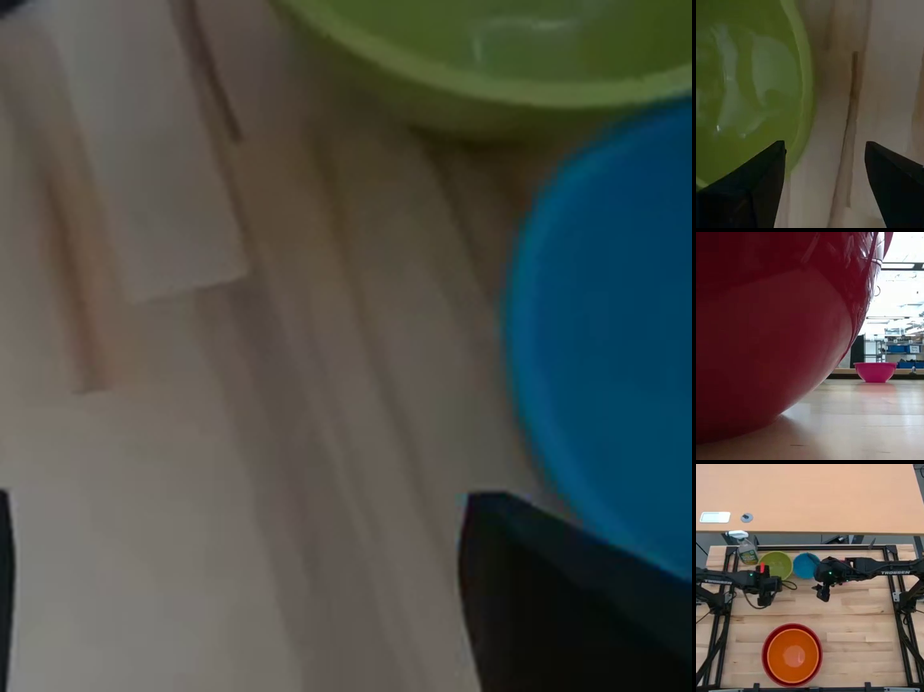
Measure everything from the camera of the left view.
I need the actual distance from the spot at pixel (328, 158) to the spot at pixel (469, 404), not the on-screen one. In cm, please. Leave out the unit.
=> 9.7
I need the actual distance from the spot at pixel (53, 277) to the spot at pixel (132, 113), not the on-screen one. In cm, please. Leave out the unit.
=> 6.9
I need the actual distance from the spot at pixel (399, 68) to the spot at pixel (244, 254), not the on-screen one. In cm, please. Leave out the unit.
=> 8.8
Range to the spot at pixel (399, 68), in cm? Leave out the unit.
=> 28.7
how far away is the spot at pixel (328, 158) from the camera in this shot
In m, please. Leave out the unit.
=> 0.364
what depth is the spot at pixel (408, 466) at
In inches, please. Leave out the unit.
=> 12.9
